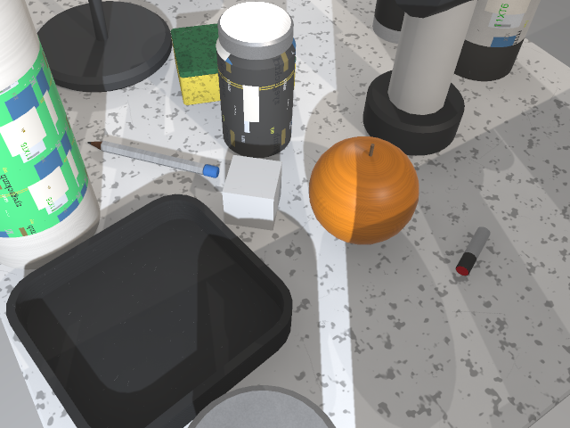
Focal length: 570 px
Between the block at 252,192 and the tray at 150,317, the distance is 0.114 metres.
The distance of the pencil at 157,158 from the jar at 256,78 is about 0.117 metres.
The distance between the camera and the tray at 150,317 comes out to 0.393 metres.
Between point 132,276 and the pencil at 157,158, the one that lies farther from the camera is the pencil at 157,158.
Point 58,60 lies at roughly 0.540 metres from the camera.
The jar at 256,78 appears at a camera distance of 0.419 metres.
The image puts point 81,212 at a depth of 0.412 metres.
